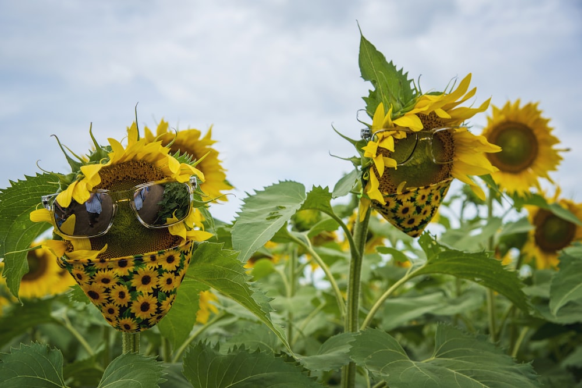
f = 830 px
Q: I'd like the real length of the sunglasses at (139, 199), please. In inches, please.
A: 5.4 in
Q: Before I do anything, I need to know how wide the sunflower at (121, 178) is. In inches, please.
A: 6.4 in
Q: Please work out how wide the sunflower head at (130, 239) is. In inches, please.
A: 7.1 in
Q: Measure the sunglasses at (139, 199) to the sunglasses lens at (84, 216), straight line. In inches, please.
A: 2.2 in
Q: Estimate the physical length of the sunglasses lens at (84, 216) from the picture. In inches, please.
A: 2.2 in
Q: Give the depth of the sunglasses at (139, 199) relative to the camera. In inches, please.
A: 32.1 in
